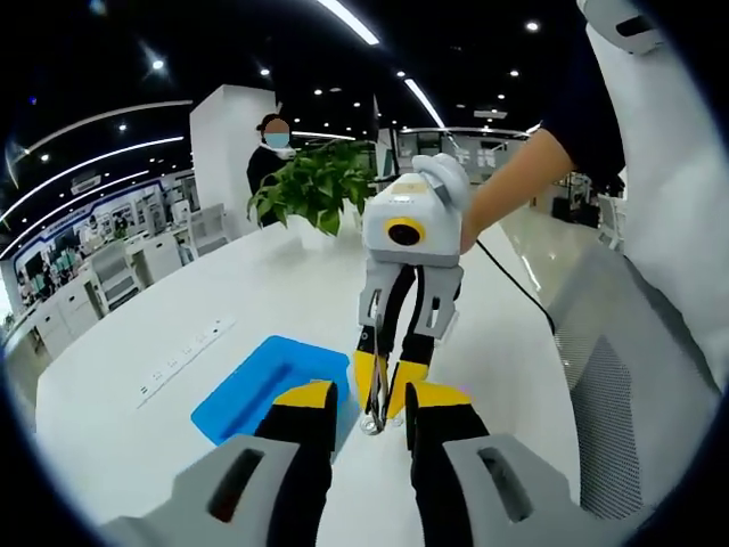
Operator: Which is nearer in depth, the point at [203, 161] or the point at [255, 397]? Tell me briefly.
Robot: The point at [255, 397] sits closer.
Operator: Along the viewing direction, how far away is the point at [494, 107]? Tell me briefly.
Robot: That's 387.0 centimetres.
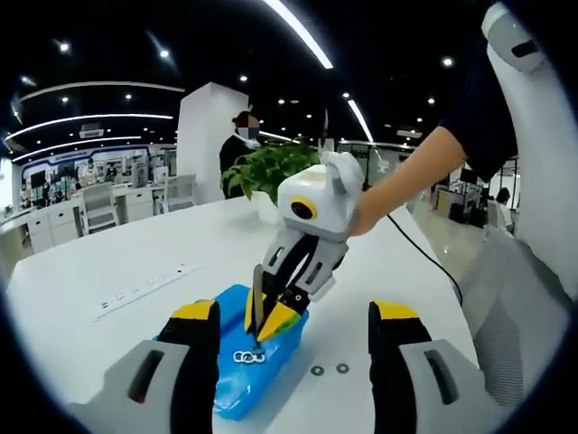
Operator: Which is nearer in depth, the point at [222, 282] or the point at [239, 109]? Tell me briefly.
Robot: The point at [222, 282] sits closer.
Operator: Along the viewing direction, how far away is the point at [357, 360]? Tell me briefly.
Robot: That's 18.2 centimetres.
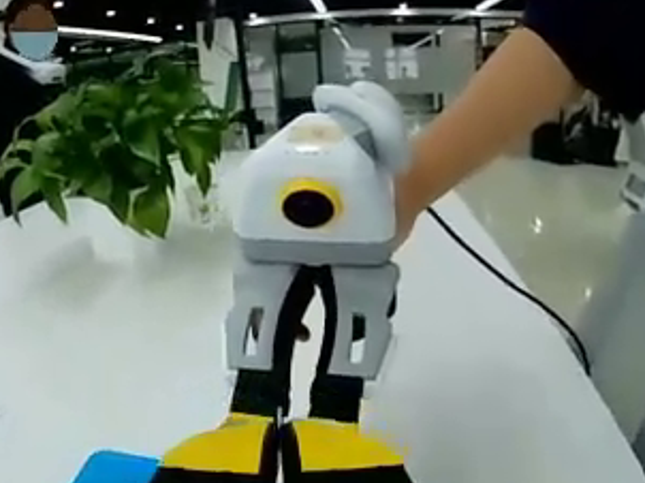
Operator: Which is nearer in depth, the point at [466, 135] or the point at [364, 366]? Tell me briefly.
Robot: The point at [364, 366] sits closer.
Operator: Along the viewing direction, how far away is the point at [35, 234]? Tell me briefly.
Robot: That's 87.0 centimetres.
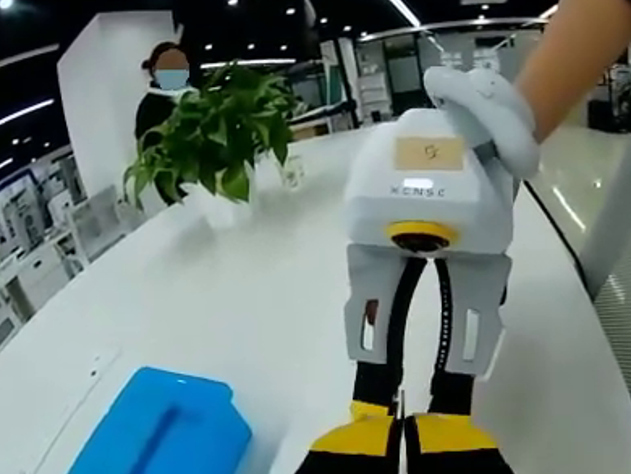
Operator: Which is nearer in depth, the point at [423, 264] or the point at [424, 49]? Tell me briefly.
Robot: The point at [423, 264] sits closer.
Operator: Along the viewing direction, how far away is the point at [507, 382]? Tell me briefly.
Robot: That's 20.4 centimetres.
